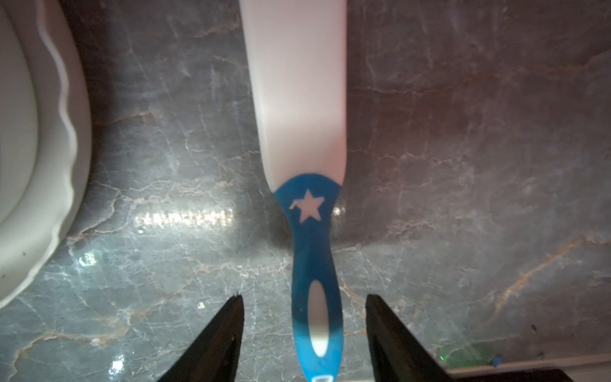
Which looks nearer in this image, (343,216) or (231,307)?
(231,307)

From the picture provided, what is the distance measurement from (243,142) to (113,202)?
74 millimetres

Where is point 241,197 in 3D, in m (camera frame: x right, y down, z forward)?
(-0.033, 0.005, 0.116)

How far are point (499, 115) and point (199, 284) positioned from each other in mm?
194

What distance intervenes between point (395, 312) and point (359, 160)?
107mm

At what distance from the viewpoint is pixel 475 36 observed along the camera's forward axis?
10.6 cm

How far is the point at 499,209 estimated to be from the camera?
136 millimetres

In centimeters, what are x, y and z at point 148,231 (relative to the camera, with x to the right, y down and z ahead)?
(-8.3, 2.2, 11.6)

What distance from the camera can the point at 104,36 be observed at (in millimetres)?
91

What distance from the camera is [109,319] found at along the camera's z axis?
129mm

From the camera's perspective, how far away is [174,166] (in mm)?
108

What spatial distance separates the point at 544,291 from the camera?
16.0 cm

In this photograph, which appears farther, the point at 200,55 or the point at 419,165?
the point at 419,165

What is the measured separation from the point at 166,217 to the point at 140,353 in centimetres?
9.4

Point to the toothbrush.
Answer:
[312, 251]

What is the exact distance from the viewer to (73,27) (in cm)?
8.9

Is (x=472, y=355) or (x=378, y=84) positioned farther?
(x=472, y=355)

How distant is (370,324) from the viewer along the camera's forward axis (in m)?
0.09
